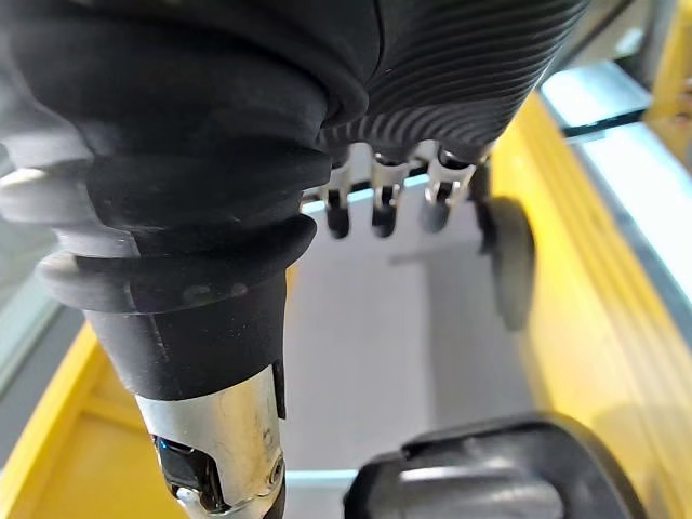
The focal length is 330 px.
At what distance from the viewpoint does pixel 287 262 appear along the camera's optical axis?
0.067 m

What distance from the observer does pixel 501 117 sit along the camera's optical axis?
89 mm

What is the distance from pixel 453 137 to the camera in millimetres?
97

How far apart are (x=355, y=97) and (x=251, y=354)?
0.192 feet

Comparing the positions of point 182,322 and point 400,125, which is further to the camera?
point 400,125

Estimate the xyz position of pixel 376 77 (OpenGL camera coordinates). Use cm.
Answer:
(0.9, 4.2, -6.9)

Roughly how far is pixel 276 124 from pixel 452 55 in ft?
0.138

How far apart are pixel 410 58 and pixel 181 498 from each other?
0.121 m

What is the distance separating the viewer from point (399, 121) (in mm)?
88

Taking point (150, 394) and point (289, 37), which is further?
point (150, 394)

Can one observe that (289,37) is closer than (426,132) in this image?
Yes

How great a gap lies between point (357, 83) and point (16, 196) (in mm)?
60

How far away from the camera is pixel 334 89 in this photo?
0.062 m

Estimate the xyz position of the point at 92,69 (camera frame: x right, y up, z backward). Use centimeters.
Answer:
(-3.0, 2.5, -4.0)

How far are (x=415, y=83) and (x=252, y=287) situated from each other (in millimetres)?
60

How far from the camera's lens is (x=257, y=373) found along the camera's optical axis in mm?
76

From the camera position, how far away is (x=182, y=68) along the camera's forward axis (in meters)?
0.043

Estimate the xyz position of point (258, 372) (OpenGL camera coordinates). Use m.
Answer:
(-0.018, -0.023, -0.076)

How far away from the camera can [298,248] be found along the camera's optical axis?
6.9 cm

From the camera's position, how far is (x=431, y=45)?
0.218 feet

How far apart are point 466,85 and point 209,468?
11.4 centimetres
